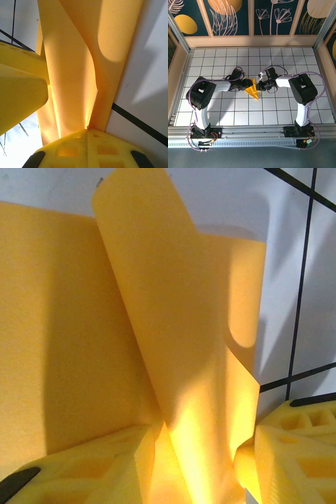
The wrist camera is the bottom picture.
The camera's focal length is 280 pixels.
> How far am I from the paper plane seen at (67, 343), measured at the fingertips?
5.3 centimetres.
